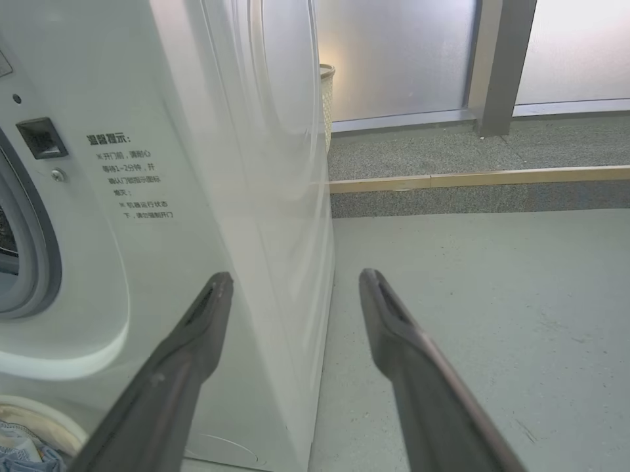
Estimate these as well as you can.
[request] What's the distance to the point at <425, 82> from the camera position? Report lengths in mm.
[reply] around 1027 mm
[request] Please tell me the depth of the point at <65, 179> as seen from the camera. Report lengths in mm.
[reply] around 182 mm
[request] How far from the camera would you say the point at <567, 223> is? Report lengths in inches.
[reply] around 32.5 in
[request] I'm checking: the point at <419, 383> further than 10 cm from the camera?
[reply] no
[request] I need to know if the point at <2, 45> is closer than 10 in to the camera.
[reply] yes
